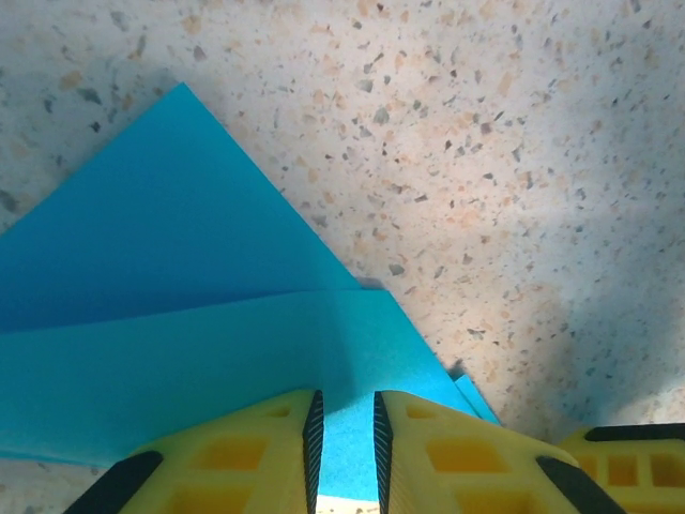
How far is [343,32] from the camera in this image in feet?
0.267

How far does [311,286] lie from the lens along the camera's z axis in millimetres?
89

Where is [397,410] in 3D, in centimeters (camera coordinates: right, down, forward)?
(1.0, 2.9, 7.7)

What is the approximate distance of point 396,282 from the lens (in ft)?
0.331

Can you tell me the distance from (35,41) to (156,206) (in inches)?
1.16

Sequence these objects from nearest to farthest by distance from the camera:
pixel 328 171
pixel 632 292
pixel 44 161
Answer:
pixel 44 161 < pixel 328 171 < pixel 632 292

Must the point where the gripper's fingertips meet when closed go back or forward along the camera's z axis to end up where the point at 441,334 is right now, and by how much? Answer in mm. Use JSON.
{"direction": "forward", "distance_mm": 18}

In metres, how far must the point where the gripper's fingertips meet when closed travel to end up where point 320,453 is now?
0.015

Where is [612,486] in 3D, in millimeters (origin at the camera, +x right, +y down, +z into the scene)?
(78, 66, 119)

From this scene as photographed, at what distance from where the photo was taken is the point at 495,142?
0.338 ft

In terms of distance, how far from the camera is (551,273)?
0.405 feet

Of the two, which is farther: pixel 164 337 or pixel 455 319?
pixel 455 319

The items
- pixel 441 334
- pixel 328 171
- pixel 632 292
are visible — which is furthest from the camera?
pixel 632 292

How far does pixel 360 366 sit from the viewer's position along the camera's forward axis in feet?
0.321

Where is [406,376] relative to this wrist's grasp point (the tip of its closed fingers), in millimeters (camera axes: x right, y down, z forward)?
(15, -4, 12)

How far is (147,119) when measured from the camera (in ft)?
0.228

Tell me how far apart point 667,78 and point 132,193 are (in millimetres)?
150

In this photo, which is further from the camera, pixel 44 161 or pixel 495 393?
pixel 495 393

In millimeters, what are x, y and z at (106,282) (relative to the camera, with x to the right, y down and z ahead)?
(-41, 5, 73)

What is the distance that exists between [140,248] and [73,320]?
0.017m

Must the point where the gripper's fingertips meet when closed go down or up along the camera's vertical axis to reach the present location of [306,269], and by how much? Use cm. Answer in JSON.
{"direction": "up", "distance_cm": 3.2}

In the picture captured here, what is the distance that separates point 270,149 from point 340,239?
2.4 centimetres

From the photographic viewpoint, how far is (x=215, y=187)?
77 millimetres

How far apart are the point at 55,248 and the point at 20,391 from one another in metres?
0.025

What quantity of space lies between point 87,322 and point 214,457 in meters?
0.032

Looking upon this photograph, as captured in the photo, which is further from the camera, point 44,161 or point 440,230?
point 440,230

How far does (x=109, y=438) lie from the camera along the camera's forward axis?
0.078 meters
